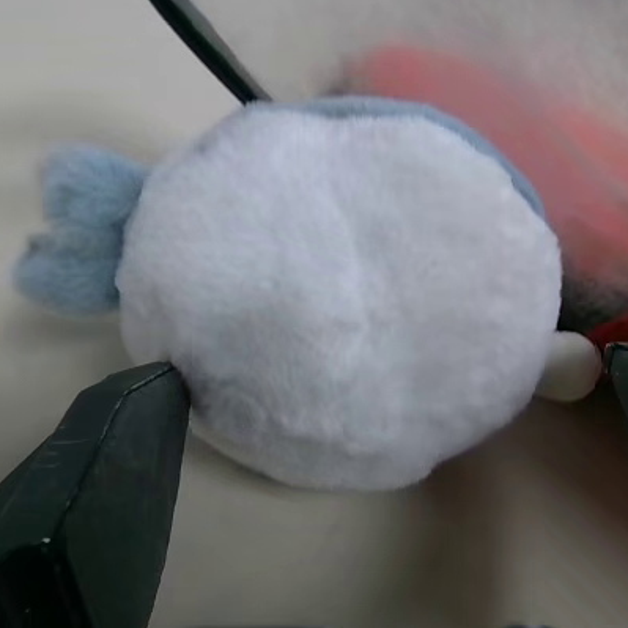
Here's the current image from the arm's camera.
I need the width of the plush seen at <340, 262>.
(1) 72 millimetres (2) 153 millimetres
1
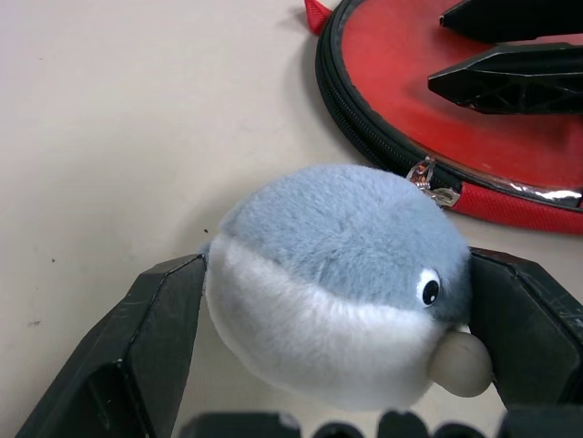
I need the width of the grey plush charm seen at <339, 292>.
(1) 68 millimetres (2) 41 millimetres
1
